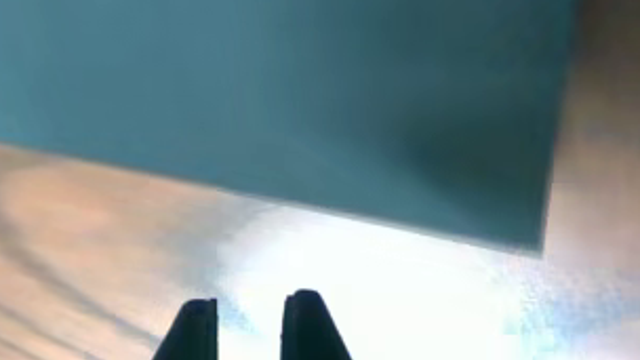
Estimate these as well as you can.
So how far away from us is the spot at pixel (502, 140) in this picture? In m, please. Roughly 0.140 metres from the viewpoint.
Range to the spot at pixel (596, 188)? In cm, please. Approximately 18.2 centimetres.
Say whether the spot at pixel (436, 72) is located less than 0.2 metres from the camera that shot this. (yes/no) yes
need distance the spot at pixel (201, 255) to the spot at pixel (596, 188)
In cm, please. Estimated: 11.4 centimetres.
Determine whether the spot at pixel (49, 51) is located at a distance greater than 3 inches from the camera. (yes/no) yes
